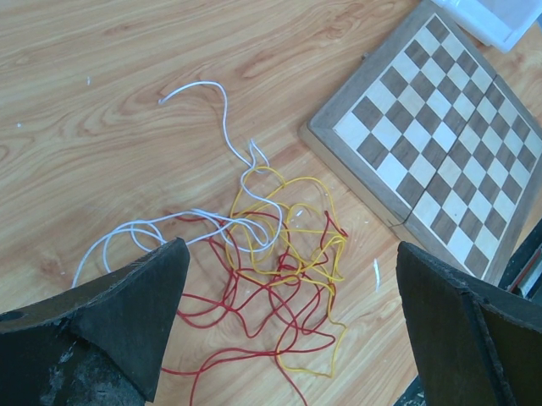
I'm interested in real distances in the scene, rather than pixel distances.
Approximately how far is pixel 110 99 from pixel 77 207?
0.097 metres

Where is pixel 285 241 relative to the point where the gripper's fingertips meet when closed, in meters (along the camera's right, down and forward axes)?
(0.007, 0.018, 0.200)

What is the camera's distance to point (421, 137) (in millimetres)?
407

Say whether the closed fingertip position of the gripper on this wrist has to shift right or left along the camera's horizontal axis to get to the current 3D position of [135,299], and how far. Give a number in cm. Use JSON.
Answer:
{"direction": "left", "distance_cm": 4.5}

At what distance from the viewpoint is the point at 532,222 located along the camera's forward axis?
487 millimetres

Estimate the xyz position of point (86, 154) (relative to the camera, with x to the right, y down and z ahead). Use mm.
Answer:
(-149, -40, 306)

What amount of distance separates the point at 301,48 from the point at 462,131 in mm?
220

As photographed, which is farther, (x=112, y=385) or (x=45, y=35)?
(x=45, y=35)

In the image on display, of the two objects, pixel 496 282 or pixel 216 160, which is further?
pixel 496 282

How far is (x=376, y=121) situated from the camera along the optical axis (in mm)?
389

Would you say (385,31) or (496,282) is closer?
(496,282)

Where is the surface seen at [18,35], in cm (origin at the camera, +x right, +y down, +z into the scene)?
(-20.4, -13.6, 30.7)

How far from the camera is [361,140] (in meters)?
0.377

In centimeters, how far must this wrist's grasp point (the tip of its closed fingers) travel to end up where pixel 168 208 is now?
19.6

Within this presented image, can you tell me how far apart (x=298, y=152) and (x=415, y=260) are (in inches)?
10.37

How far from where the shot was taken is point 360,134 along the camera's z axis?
0.378 metres

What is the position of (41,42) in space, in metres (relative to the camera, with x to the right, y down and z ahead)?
(-0.189, -0.132, 0.312)

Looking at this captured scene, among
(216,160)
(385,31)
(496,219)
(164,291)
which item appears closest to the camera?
(164,291)

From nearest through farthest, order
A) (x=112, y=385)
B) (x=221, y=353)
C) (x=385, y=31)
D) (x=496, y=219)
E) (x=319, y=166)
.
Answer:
(x=112, y=385)
(x=221, y=353)
(x=319, y=166)
(x=496, y=219)
(x=385, y=31)

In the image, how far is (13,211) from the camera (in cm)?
28.0

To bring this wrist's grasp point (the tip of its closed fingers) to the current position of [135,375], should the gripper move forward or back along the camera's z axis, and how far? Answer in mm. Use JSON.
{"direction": "back", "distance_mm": 46}

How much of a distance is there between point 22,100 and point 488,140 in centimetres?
49.5

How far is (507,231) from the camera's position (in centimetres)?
42.8

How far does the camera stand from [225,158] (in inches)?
13.67

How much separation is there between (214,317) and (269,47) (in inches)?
10.94

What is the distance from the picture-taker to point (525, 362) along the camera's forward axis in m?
0.065

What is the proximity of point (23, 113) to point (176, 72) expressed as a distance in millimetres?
129
